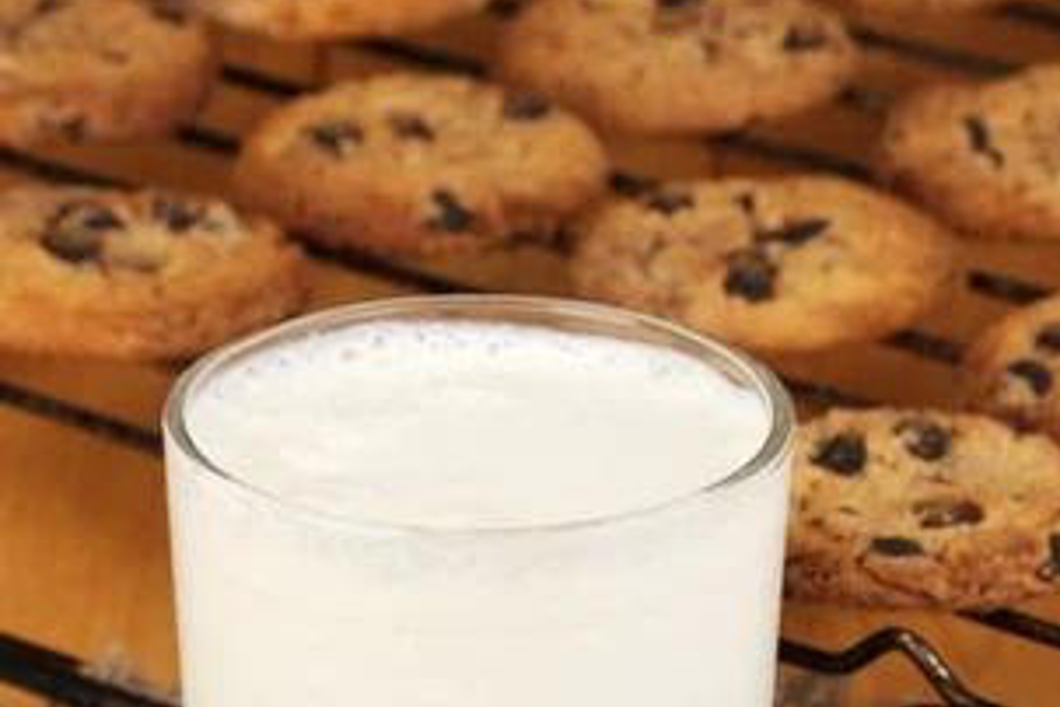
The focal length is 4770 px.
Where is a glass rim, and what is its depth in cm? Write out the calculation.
Position in the image: (491, 309)
Edges: (169, 400), (785, 400)
Apparent size = 785 − 169 = 616 px
True size ≈ 7.4 cm
Depth = focal length × true size / apparent size = 4770 × 7.4 / 616 = 57.3 cm
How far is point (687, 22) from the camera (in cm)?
79.5
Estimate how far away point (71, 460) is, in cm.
77.6
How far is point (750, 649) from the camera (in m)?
0.56
